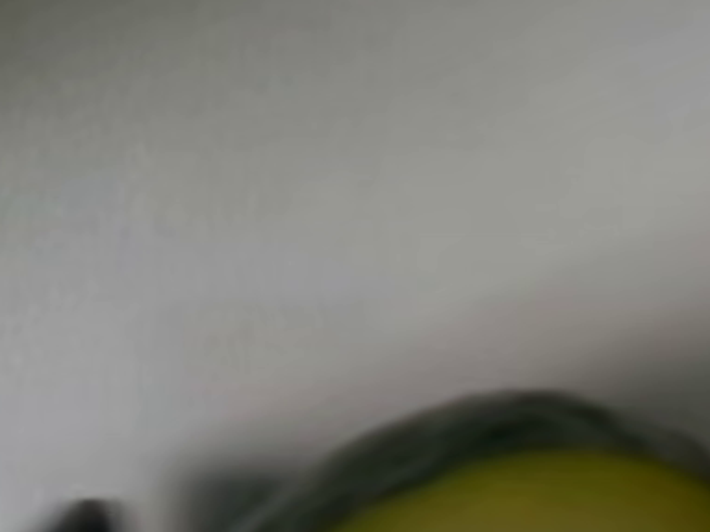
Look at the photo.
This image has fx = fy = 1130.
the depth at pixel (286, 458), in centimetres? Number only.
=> 13.9
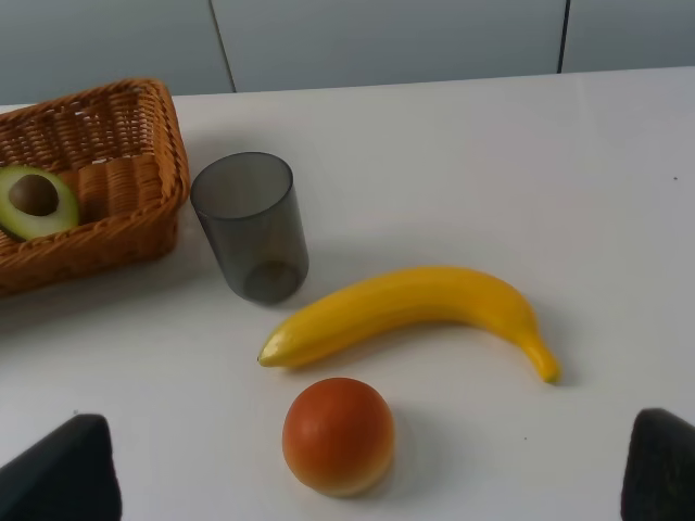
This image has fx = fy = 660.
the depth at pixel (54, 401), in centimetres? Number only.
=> 45.4
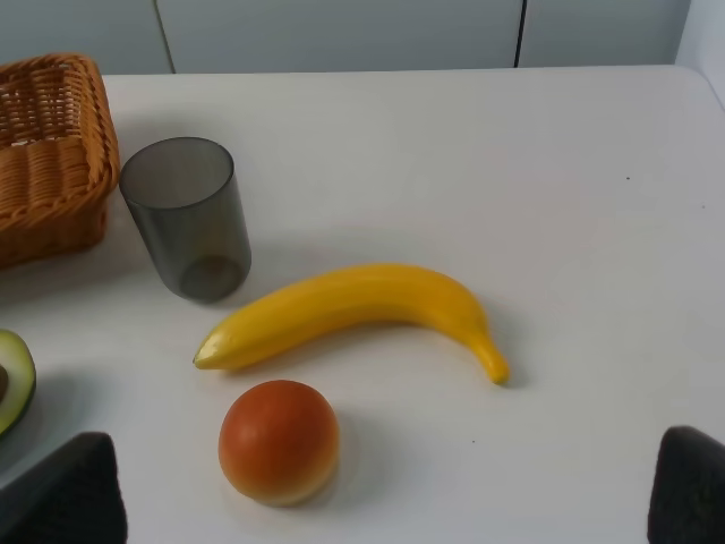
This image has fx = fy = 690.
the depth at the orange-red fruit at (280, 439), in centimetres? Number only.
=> 35.5
